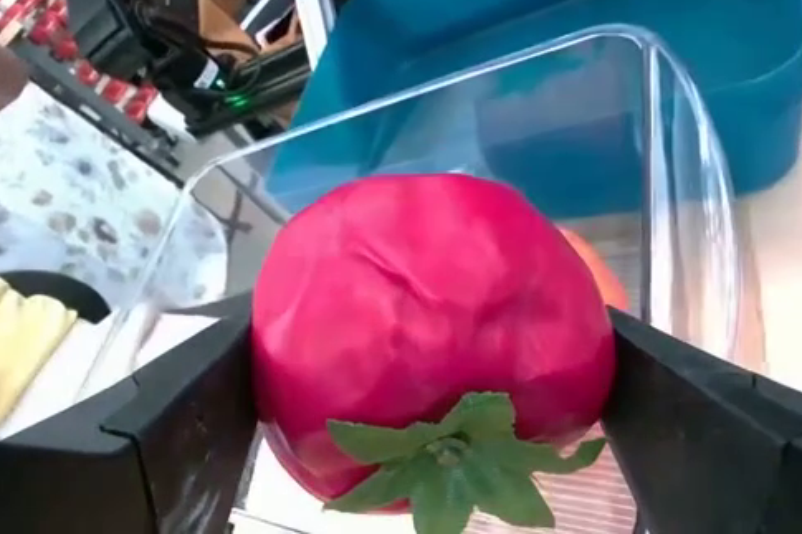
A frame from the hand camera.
- In the gripper's frame of reference, is the red tomato located at (x=432, y=331) up or down from the jaws' axis, and how much (centimetres)? Reply in plain English.
- Looks like 1.5 centimeters up.
- I'd like the distance from the camera to the red tomato located at (x=432, y=331). (in centimetres) Reply in plain English.
- I'd say 8.0 centimeters.
